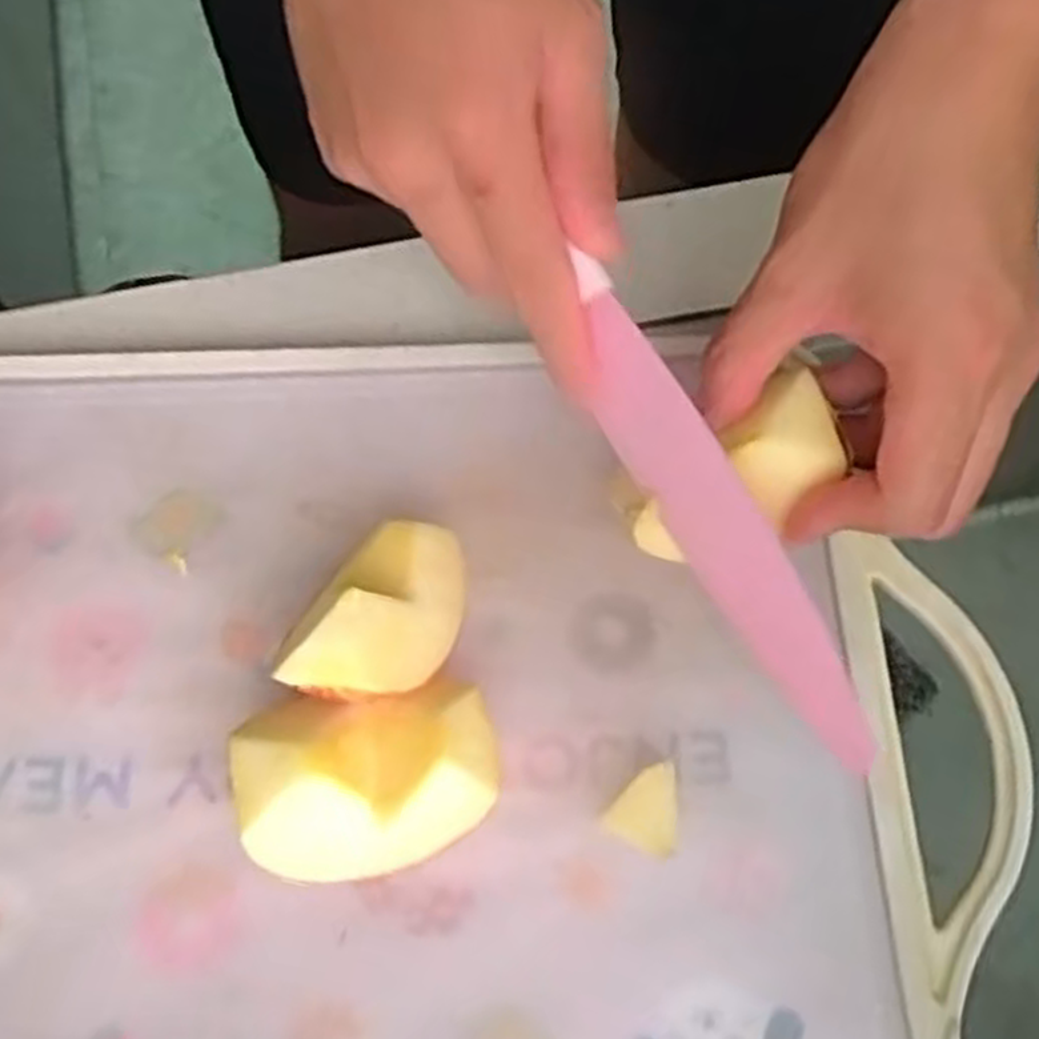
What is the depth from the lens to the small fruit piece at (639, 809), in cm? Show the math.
Opposite edges: (659, 762), (659, 857)
True span across the line of sight ≈ 2.9 cm
Apparent span = 857 - 762 = 95 px
Focal length ≈ 1040 px
Depth = focal length × true span / apparent span = 1040 × 2.9 / 95 = 31.7 cm
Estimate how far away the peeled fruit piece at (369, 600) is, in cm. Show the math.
Opposite edges: (449, 530), (323, 696)
True span across the line of sight ≈ 6.5 cm
Apparent span = √((449 - 323)² + (696 - 530)²) = 208 px
Depth = focal length × true span / apparent span = 1040 × 6.5 / 208 = 32.5 cm
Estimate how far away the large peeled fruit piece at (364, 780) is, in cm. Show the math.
Opposite edges: (228, 775), (499, 775)
True span across the line of sight ≈ 8.1 cm
Apparent span = 499 - 228 = 271 px
Depth = focal length × true span / apparent span = 1040 × 8.1 / 271 = 31.1 cm
